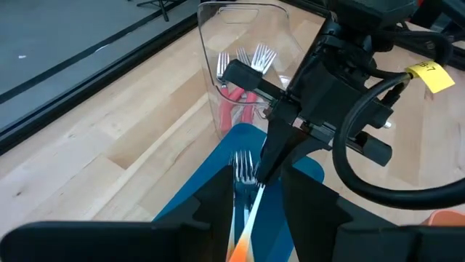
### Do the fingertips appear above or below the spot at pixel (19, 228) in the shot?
above

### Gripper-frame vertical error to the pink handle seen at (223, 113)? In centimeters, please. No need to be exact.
5 down

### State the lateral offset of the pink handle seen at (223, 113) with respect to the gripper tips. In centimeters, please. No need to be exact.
3 to the left

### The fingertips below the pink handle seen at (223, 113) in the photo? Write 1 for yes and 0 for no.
1

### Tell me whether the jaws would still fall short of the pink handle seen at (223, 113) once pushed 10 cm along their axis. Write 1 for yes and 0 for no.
1

